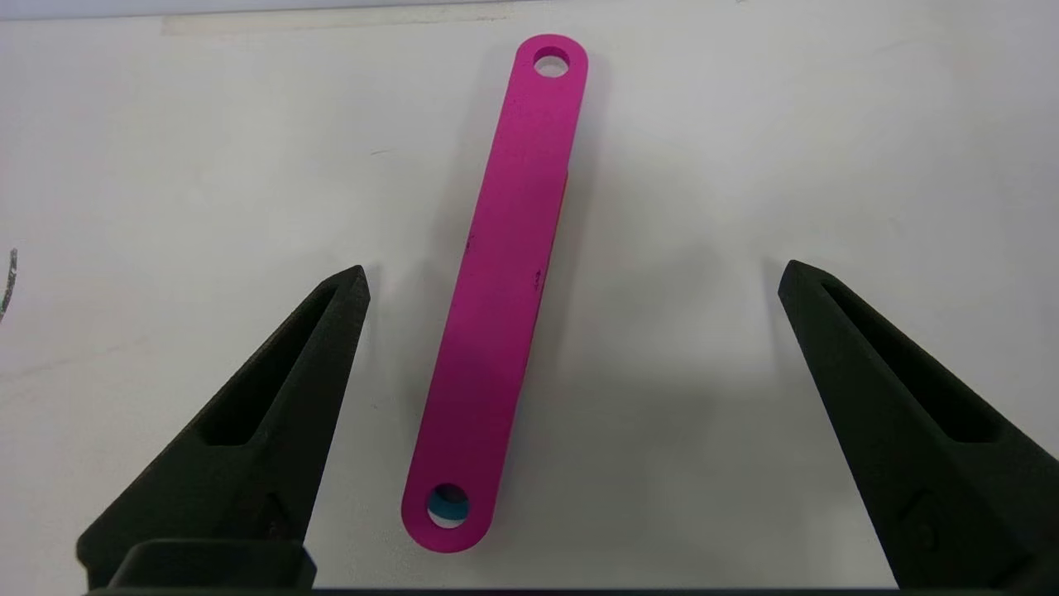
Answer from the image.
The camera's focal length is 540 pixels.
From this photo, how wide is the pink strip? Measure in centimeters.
2 centimeters
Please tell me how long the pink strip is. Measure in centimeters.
13 centimeters
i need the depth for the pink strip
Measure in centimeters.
12 centimeters
